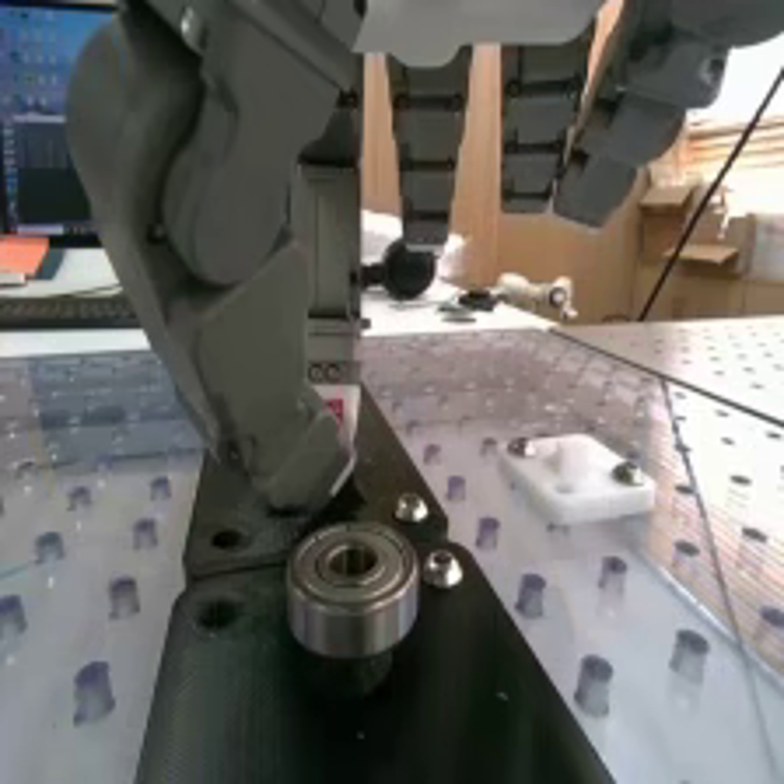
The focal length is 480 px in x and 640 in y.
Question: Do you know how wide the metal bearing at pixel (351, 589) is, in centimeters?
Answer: roughly 2.2 centimeters

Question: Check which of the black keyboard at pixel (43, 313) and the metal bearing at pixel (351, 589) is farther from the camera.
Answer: the black keyboard

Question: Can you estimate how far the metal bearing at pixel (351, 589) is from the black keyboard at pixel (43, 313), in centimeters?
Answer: roughly 86.9 centimeters

